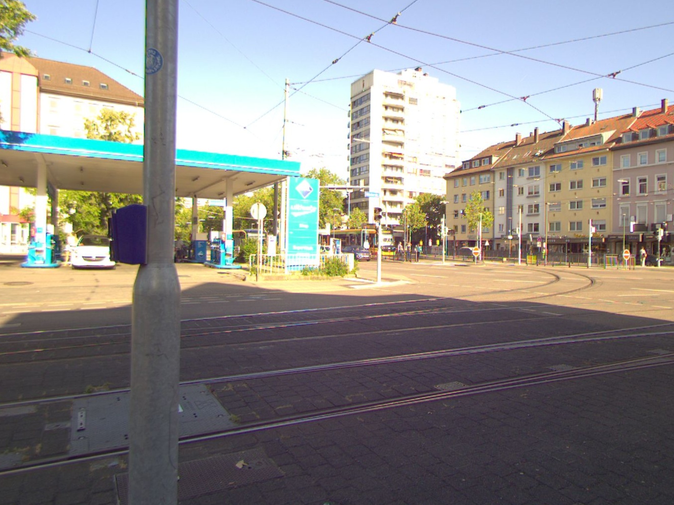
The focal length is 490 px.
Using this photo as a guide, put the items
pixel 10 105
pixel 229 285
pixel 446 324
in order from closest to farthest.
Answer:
1. pixel 446 324
2. pixel 229 285
3. pixel 10 105

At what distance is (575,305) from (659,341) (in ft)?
13.2

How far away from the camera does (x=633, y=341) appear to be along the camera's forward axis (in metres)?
6.80

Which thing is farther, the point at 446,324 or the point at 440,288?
the point at 440,288

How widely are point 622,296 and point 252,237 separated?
26.8 m

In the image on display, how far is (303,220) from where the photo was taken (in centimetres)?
2005

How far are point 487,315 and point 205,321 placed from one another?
16.6ft

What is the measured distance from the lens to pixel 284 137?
3252cm

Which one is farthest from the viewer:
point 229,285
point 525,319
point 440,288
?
point 229,285

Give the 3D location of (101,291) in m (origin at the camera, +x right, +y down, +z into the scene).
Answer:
(-6.60, 1.04, 14.23)

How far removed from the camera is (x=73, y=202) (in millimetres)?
50310

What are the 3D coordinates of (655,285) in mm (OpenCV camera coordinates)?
(10840, 1080, 15950)

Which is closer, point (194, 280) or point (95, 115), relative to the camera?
point (194, 280)

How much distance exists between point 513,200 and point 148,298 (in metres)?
71.7

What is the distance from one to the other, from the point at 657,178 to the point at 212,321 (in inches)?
2701

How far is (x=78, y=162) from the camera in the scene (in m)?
23.6

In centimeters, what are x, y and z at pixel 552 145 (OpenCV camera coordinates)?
(3164, -1517, 6925)

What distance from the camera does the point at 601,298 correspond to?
12050mm

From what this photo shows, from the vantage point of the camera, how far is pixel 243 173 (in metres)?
25.8

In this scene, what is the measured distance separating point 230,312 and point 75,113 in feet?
188

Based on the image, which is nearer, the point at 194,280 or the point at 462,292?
the point at 462,292

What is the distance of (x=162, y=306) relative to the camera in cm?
1062

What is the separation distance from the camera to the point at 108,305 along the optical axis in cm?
1099
